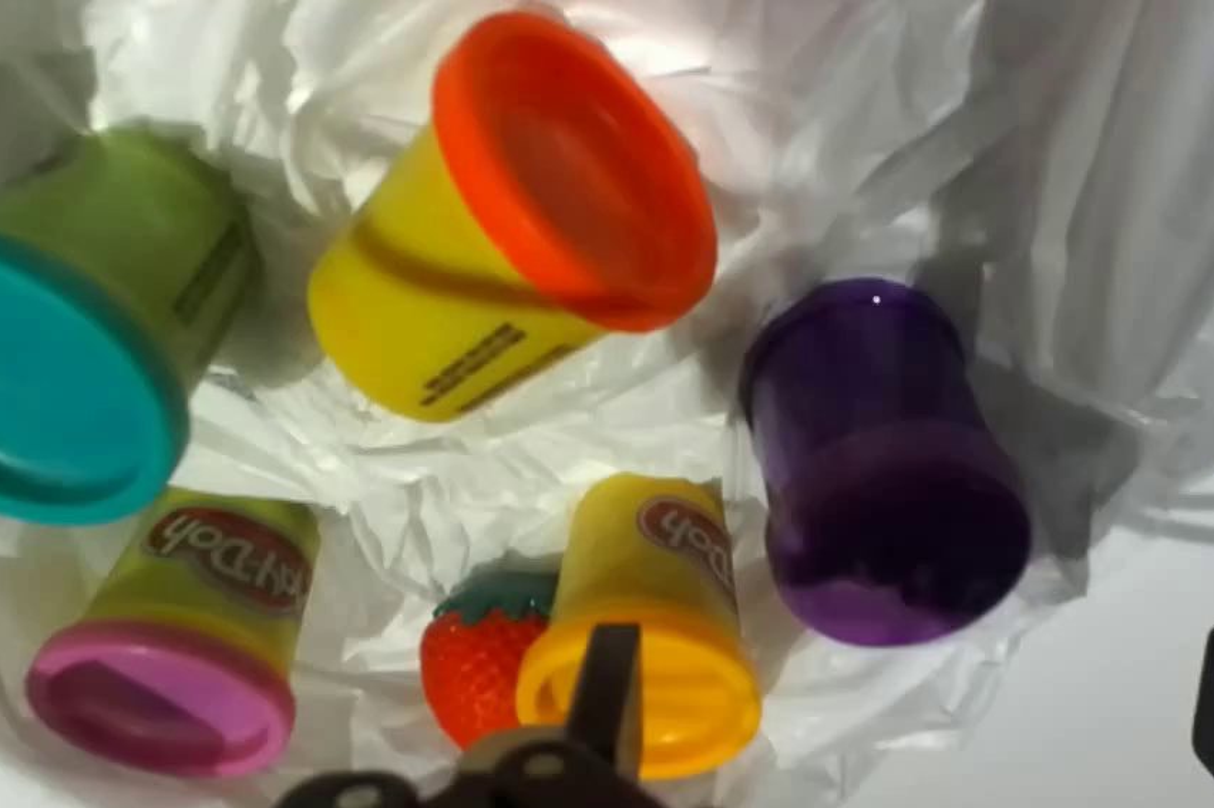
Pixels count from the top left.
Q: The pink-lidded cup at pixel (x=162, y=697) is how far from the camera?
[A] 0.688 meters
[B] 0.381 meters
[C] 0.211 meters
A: [C] 0.211 meters
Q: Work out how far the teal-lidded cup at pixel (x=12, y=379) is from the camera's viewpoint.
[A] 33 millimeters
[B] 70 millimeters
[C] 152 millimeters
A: [C] 152 millimeters
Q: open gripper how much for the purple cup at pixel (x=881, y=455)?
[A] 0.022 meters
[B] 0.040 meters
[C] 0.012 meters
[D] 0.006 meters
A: [B] 0.040 meters
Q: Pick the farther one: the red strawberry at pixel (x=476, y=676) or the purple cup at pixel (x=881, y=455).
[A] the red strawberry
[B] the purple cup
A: [A] the red strawberry
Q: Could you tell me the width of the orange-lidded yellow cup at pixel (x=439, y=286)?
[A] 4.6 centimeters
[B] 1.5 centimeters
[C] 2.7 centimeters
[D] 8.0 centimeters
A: [A] 4.6 centimeters
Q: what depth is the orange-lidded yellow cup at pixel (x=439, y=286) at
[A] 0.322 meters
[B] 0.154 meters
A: [B] 0.154 meters
